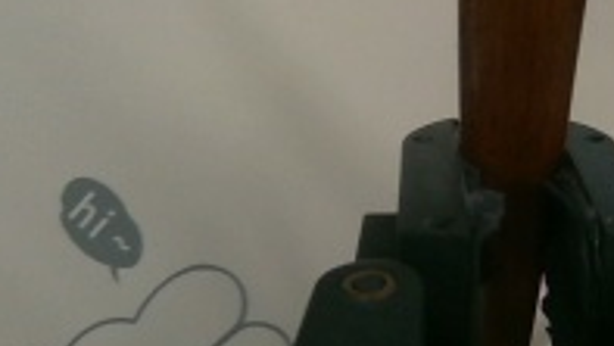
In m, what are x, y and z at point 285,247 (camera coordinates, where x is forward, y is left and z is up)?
(0.209, 0.005, -0.022)

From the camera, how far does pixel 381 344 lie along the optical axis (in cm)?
6.4

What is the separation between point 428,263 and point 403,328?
0.013 metres

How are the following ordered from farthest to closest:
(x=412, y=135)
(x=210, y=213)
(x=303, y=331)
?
(x=210, y=213), (x=412, y=135), (x=303, y=331)

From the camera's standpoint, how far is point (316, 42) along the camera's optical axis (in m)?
0.213

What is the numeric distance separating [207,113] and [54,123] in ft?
0.157

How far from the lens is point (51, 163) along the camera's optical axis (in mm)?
227

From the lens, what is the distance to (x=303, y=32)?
0.214m

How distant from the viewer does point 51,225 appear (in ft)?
0.740

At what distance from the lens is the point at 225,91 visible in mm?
217

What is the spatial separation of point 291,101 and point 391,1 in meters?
0.044

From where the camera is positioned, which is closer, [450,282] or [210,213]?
[450,282]

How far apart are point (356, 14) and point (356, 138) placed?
39 mm

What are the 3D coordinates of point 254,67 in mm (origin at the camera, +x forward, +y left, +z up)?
(216, 15, 33)

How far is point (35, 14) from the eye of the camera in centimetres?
23.3

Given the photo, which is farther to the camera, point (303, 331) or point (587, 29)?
point (587, 29)

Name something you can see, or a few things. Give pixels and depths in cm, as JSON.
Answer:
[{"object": "tray", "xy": [98, 1], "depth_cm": 22.9}]

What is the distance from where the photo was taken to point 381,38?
208 millimetres
